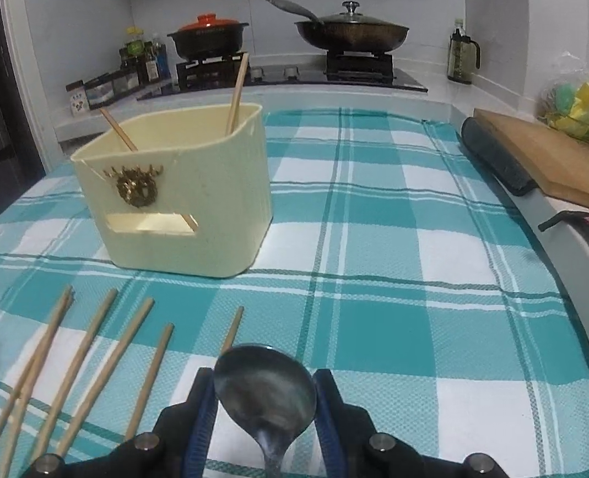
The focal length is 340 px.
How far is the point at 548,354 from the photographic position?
0.679 feet

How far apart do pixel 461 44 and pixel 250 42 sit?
2.452 feet

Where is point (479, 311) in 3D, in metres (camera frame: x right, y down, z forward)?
(0.156, 0.055, 0.249)

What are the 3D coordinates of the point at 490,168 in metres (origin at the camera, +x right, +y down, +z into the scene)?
(0.293, -0.113, 0.438)

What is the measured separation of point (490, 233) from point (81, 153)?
435mm

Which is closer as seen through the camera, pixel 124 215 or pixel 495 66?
pixel 124 215

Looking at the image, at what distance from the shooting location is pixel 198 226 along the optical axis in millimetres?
263

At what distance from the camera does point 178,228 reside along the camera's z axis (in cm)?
27.3

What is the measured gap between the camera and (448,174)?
46.5 centimetres

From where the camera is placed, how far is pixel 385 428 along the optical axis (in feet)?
0.580

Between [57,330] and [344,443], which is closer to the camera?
[344,443]

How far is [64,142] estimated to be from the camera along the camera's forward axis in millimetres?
797

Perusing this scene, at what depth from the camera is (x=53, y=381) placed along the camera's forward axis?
0.198 meters

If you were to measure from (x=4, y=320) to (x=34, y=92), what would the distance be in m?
0.759

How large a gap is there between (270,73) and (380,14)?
51.5 cm

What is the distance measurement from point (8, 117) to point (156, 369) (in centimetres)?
95.4

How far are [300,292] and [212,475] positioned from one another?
16.0 centimetres

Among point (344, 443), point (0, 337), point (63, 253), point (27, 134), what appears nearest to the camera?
point (344, 443)

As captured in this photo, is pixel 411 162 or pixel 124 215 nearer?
pixel 124 215

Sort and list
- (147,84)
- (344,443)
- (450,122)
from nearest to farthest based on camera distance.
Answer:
(344,443) → (450,122) → (147,84)

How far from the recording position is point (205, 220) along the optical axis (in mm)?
259

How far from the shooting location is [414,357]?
22.0 cm

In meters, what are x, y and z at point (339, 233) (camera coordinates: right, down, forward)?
(0.045, -0.006, 0.342)
